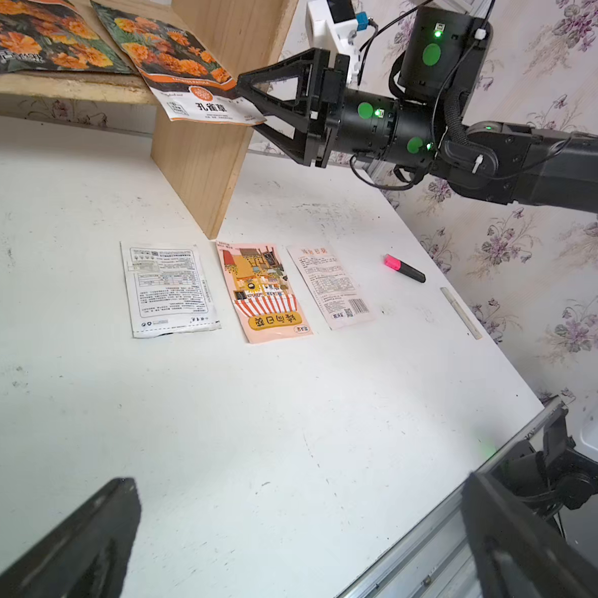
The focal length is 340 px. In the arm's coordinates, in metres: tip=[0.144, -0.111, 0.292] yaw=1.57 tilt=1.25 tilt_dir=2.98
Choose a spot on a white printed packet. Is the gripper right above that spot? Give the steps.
White printed packet: at (171, 304)
Spot straight below the gripper: (150, 582)
Error right in the picture ~ -0.051 m, ignoring height (the point only appears right of the landing spot because of the viewpoint)
Error up in the picture ~ 0.265 m
Picture right, in the arm's axes = (cos(yaw), sin(yaw)) = (cos(1.57), sin(1.57)) = (0.001, 1.000)
Picture up, in the arm's axes = (-sin(yaw), cos(yaw)) = (-1.000, 0.001)
Move = error right * picture right + error up * picture up = -0.051 * (0.001, 1.000) + 0.265 * (-1.000, 0.001) = (-0.265, -0.051) m
New position = tip + move = (0.144, -0.111) + (-0.265, -0.051) = (-0.121, -0.162) m
Length of the move = sqrt((-0.265)**2 + (-0.051)**2) = 0.270 m
Lined up (within 0.02 m)? 0.270 >= 0.02, so no
